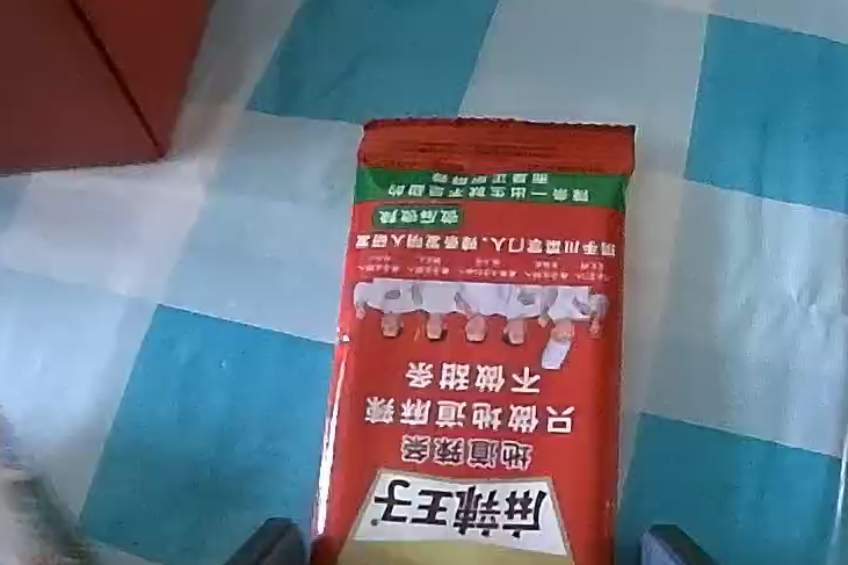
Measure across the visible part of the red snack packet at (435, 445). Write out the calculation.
Actual size ≈ 5.2 cm
Endpoints: (325, 440), (617, 455)
Size in pixels = √((617 - 325)² + (455 - 440)²) = 292 px
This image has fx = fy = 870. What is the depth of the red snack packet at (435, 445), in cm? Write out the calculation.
Distance = focal length × actual size / size in pixels = 870 × 5.2 / 292 = 15.5 cm
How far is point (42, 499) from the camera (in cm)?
16.6
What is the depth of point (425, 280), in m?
0.162
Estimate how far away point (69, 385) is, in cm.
18.7
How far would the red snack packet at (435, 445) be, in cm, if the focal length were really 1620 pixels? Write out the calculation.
Distance = focal length × actual size / size in pixels = 1620 × 5.2 / 292 = 28.8 cm
